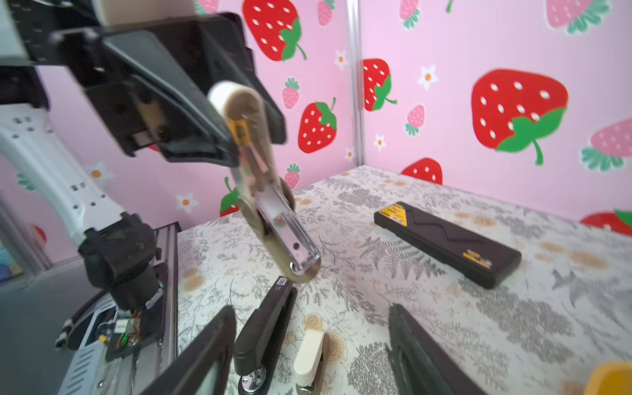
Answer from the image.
camera distance difference the point at (508, 92) vs the point at (426, 373) (millimetres) = 436
camera distance difference the point at (341, 370) vs the whitish stapler at (284, 235) (millimetres) = 128
camera distance difference the point at (459, 172) vs the point at (557, 245) (millimetres) = 253
